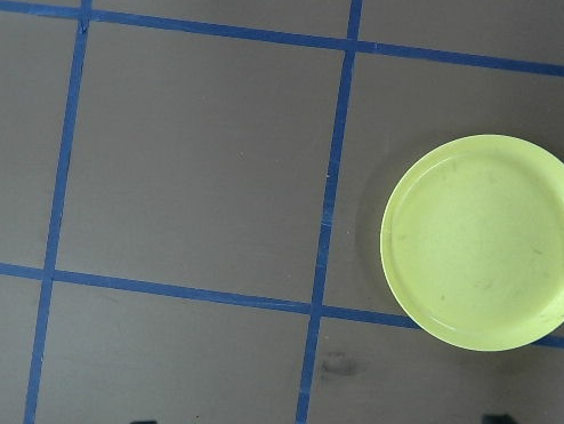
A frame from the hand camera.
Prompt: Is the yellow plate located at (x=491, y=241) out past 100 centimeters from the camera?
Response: no

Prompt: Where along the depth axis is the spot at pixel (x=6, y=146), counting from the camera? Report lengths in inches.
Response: 18.9

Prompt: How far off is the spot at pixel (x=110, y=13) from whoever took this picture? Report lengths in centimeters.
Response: 48.1

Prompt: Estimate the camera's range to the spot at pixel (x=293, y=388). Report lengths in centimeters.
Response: 46.7

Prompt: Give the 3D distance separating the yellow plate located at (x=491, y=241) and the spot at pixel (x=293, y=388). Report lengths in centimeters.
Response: 21.8

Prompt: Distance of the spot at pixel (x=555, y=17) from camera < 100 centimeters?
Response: yes

